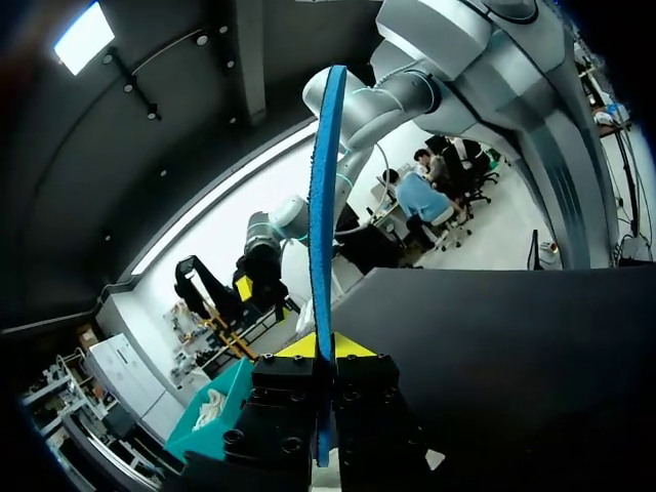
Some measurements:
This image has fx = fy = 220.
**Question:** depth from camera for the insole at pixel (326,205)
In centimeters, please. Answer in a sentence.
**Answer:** Measured from the camera, the insole at pixel (326,205) is 8 cm away.

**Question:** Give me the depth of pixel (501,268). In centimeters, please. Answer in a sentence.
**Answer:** The camera is separated from pixel (501,268) by 131 cm.

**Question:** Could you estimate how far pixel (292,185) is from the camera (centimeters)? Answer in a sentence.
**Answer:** The depth at pixel (292,185) is 330 cm.

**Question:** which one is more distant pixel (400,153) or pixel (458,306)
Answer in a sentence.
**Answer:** Between pixel (400,153) and pixel (458,306), the object deeper in the scene is pixel (400,153).

